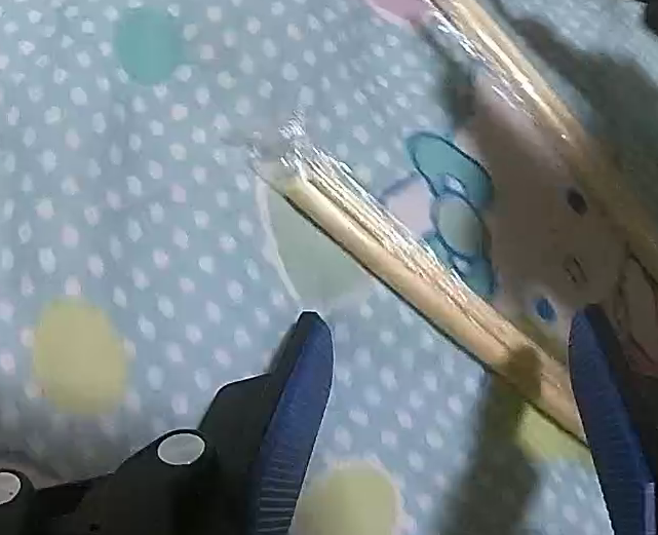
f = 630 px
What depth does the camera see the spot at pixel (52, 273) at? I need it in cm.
Approximately 11.1 centimetres.
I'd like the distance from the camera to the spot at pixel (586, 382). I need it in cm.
Approximately 10.4 centimetres.
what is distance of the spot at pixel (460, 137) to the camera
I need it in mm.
Approximately 155 millimetres.
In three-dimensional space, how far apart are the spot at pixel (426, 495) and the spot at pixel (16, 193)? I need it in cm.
Approximately 10.0 centimetres.
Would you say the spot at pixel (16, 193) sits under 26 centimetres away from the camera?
Yes.
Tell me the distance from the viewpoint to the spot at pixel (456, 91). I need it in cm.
Approximately 15.9 centimetres.
